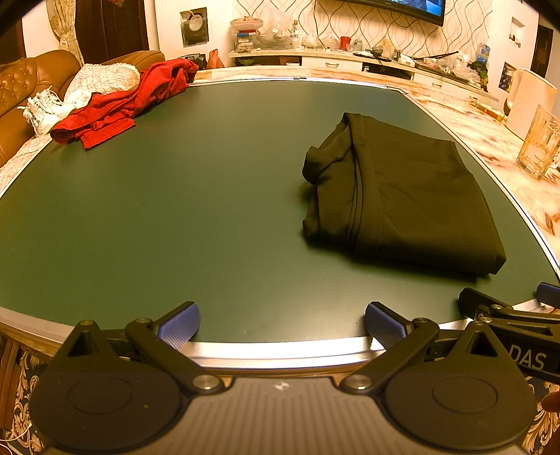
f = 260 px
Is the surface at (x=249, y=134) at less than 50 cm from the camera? Yes.
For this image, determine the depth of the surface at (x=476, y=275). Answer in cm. 17.1 cm.
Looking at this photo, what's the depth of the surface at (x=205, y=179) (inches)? 9.5 in.
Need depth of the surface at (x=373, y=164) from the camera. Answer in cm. 21.9 cm.
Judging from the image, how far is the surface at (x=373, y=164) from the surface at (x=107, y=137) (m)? 0.393 m.
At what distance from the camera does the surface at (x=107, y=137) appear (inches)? 12.7 in.
